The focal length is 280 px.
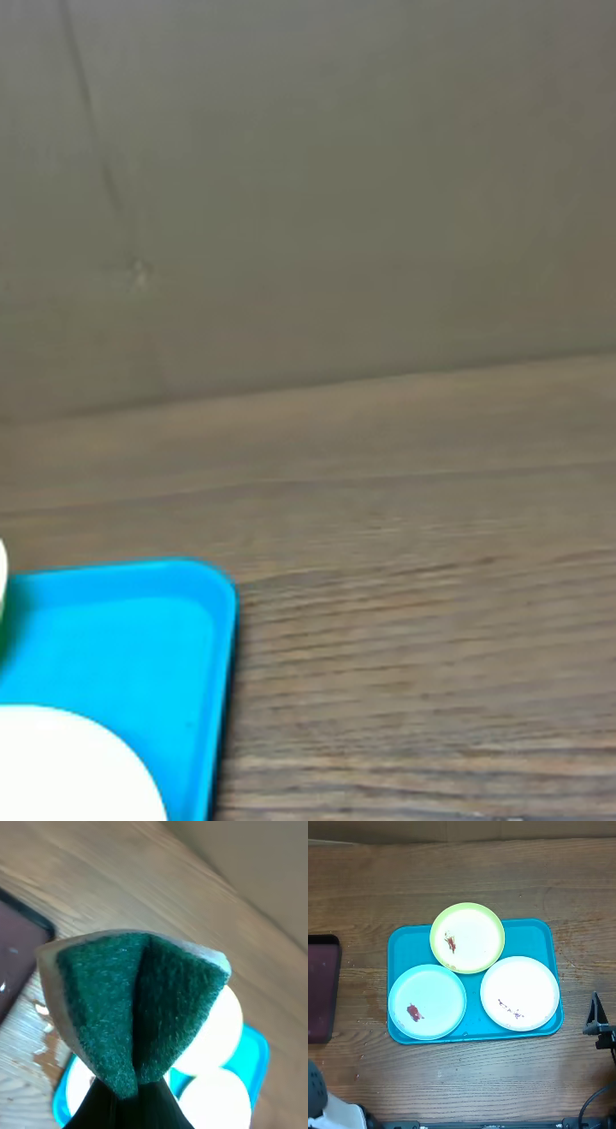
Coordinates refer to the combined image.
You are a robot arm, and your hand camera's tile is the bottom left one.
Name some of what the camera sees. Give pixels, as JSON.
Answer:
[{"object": "folded green sponge", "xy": [132, 1013]}]

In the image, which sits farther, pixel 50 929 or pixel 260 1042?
pixel 260 1042

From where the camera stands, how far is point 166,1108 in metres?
0.063

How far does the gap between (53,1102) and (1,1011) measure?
6.67 inches

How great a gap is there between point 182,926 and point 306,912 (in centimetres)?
25.9

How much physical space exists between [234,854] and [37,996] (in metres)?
0.441

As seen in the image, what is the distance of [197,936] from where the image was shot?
0.584 meters

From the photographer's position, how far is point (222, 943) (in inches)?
24.26

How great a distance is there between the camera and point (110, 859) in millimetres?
497

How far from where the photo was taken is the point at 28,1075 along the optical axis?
1.368 ft

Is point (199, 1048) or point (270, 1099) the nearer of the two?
point (199, 1048)

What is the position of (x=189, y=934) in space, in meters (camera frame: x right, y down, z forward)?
(0.070, -0.082, 0.574)

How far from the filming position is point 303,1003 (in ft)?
2.411

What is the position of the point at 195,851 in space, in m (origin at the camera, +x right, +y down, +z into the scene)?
(0.084, -0.253, 0.579)

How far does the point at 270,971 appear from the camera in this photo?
0.682 m

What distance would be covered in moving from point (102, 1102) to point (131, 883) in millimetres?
495

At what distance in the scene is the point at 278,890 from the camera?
1.888 feet

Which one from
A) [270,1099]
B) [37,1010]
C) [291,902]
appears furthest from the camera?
[270,1099]
